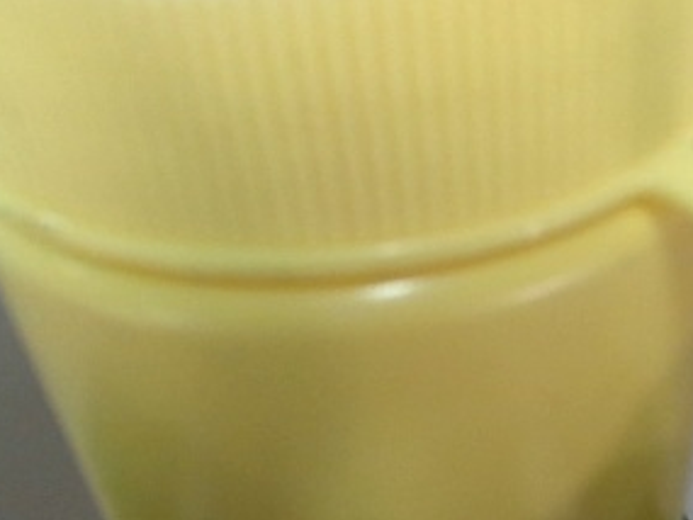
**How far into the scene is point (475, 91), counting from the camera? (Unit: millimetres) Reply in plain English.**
From the lens, point (475, 91) is about 70 mm away.

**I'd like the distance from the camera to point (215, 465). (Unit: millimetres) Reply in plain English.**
From where the picture was taken, point (215, 465) is about 88 mm away.

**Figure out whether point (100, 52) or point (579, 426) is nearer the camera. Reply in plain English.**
From the camera's viewpoint, the closer of point (579, 426) and point (100, 52) is point (100, 52).

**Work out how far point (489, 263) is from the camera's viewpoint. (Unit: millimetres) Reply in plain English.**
The distance from the camera to point (489, 263) comes out to 79 mm.

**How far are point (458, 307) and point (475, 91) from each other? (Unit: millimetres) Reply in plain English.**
The straight-line distance between point (458, 307) and point (475, 91) is 19 mm.

